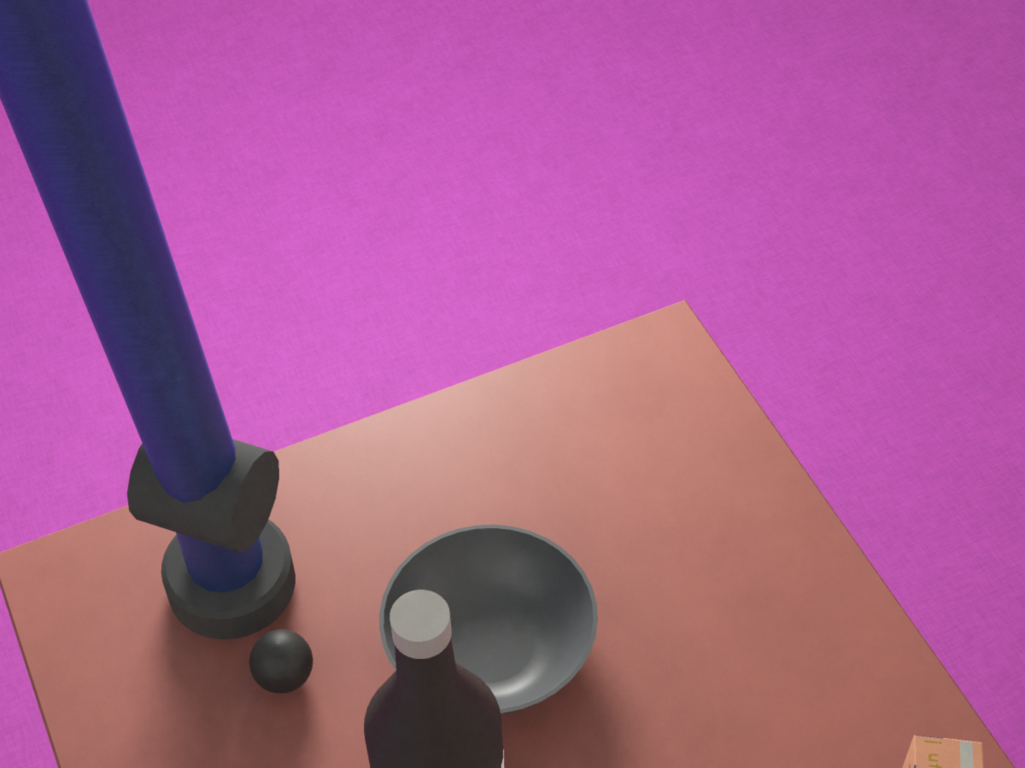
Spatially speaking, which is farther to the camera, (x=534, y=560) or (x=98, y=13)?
(x=98, y=13)

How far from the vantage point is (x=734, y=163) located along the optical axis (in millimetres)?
2536

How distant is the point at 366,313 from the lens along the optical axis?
2.365 metres

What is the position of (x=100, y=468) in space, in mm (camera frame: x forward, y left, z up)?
(2208, 532, -110)

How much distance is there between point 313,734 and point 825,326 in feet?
4.440

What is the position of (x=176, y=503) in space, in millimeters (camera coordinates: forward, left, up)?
(1089, 214, -76)

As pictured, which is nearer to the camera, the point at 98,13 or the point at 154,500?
the point at 154,500

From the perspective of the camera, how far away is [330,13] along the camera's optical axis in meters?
2.770

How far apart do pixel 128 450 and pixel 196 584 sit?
1086 mm

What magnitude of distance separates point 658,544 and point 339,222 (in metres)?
1.340

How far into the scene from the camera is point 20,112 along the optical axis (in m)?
0.799

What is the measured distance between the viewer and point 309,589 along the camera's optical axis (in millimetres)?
1214

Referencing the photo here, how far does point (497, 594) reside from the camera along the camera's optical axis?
1.203 metres

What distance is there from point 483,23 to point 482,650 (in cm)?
174.6

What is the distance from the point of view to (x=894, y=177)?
2511mm

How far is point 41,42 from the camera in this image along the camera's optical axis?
76.1 centimetres
